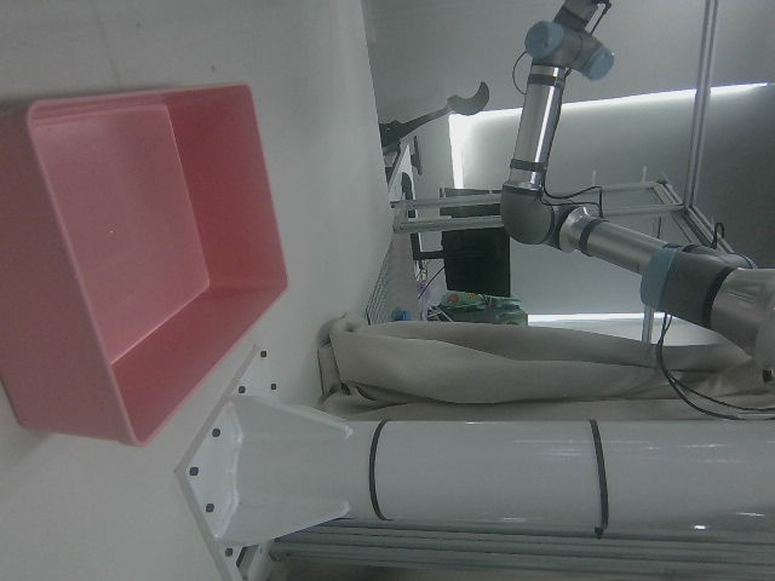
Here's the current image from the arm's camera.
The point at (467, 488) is 31 cm above the table.
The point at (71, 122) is 0 cm above the table.
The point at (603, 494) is 46 cm above the table.
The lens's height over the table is 36 cm.
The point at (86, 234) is 0 cm above the table.
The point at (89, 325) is 10 cm above the table.
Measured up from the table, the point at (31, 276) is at 6 cm.
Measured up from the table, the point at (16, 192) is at 8 cm.
